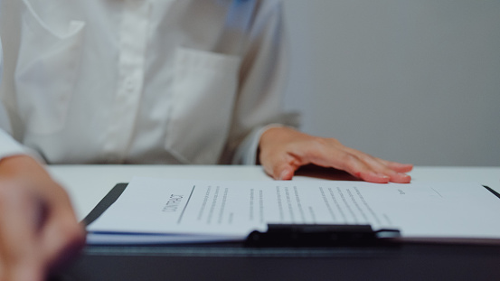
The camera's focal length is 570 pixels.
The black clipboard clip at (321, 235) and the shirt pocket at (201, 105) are 35.3 cm apart.
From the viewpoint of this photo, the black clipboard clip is 35.8 cm away.
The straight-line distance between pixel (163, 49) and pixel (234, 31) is 10.8 cm.
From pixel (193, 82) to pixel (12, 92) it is 20.1 cm.
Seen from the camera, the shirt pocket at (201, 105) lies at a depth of 68.0 cm.
